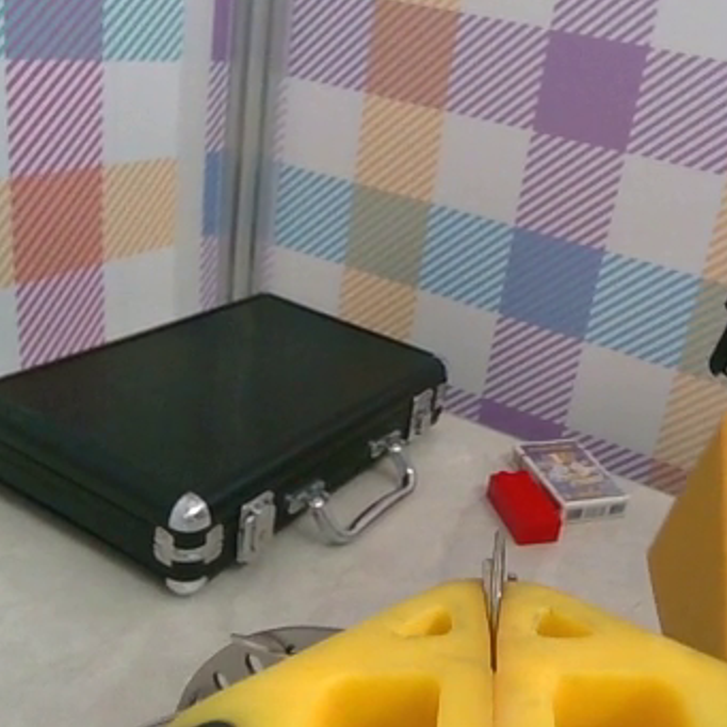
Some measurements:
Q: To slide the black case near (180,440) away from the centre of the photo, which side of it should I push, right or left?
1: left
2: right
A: 2: right
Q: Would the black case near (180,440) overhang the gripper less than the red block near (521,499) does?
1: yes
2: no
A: 2: no
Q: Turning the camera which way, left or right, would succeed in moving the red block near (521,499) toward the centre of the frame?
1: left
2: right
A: 2: right
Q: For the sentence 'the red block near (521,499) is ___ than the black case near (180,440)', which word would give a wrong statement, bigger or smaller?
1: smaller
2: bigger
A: 2: bigger
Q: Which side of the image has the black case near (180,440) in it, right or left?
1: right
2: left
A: 2: left
